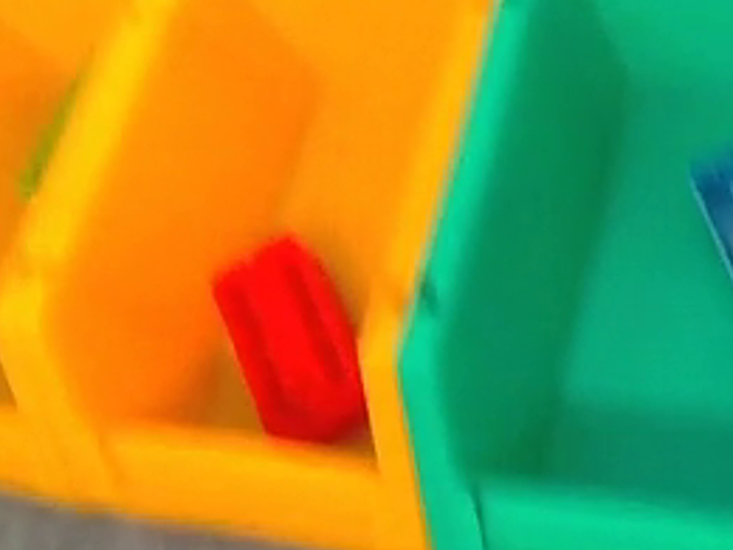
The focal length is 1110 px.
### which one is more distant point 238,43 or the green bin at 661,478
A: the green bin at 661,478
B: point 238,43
B

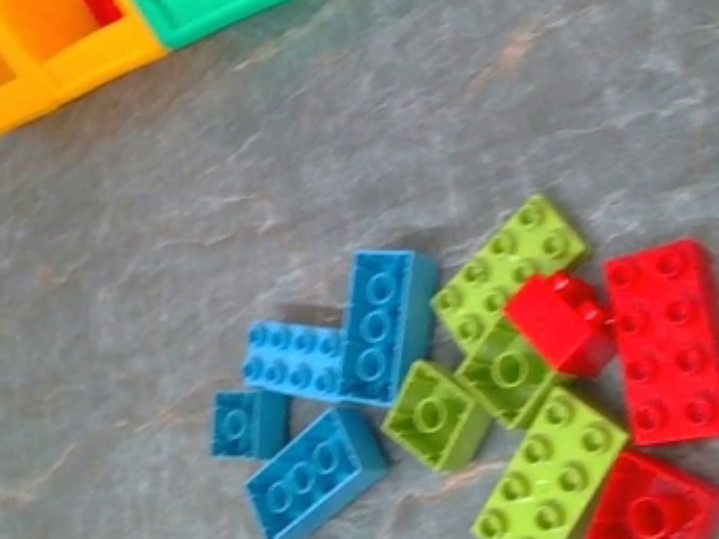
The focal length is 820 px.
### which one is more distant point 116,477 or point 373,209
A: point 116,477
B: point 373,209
A

